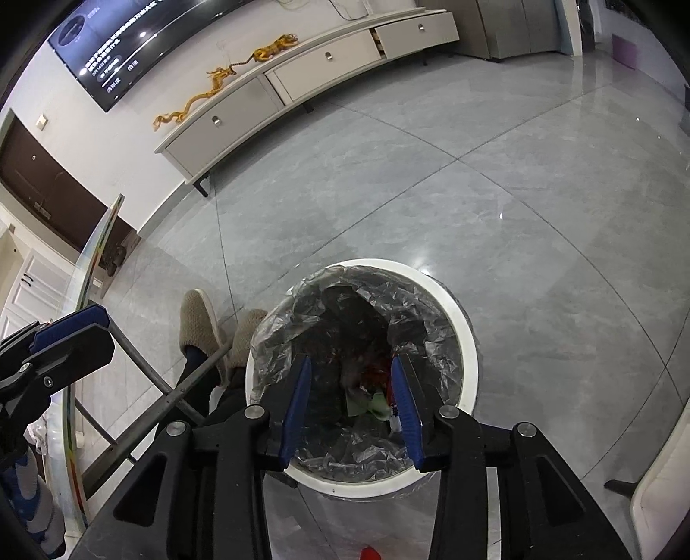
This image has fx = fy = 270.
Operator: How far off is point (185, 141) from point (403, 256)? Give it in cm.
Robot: 117.2
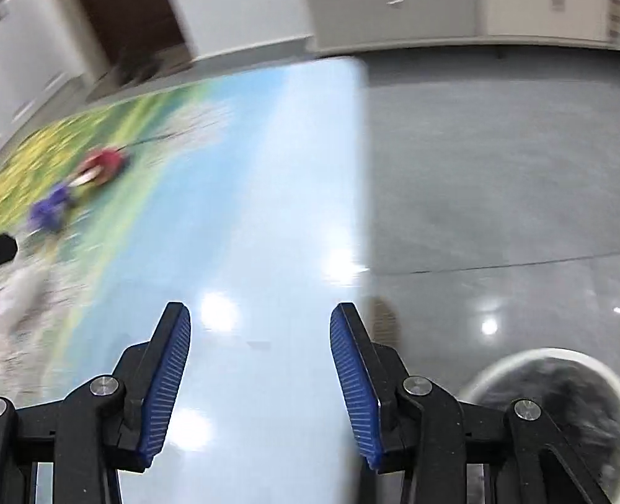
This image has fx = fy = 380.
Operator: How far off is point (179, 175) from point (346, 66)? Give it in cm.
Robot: 22.9
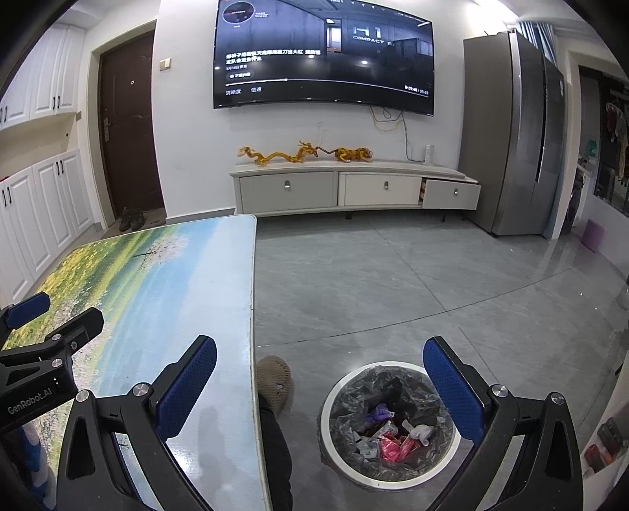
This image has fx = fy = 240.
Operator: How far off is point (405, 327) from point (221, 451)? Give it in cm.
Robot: 82.2
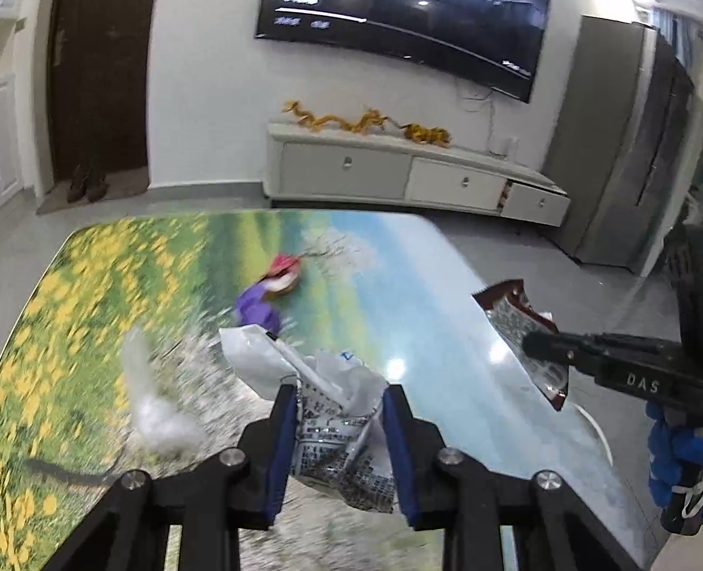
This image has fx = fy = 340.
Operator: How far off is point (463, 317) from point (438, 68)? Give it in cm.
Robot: 155.8
